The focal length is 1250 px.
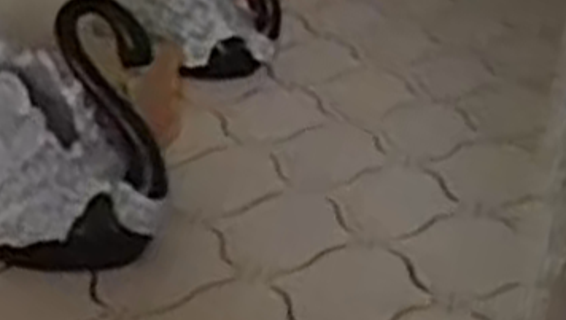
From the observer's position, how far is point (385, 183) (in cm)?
75.8

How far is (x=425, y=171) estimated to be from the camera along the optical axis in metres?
0.766

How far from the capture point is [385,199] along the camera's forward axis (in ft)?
2.467

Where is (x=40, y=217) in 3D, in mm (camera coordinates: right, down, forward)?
(-123, 29, 653)

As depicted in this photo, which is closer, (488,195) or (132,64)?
(132,64)

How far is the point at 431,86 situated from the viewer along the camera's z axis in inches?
37.62

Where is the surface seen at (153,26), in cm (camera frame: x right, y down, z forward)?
(-9.3, -9.7, 91.6)

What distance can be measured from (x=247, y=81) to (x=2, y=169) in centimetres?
29.8

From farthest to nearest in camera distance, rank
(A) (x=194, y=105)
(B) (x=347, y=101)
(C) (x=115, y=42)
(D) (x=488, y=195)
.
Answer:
(B) (x=347, y=101), (A) (x=194, y=105), (D) (x=488, y=195), (C) (x=115, y=42)

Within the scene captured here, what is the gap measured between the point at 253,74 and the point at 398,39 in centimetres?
15.2

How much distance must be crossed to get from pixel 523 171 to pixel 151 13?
303mm

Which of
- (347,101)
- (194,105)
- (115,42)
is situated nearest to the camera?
(115,42)

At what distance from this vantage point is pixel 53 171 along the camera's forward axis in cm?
65.2

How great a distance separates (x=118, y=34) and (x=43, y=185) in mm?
88

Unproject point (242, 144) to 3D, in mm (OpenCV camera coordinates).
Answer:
(-26, -10, 816)

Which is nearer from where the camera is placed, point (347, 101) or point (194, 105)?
point (194, 105)

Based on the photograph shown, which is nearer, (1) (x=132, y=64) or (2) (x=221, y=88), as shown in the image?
(1) (x=132, y=64)

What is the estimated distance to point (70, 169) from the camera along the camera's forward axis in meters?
0.658

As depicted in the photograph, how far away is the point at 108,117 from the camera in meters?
0.662

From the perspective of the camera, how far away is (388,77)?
3.178 feet

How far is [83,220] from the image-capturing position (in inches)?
25.84

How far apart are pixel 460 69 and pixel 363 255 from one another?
28.8cm

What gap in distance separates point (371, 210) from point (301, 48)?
0.934 feet
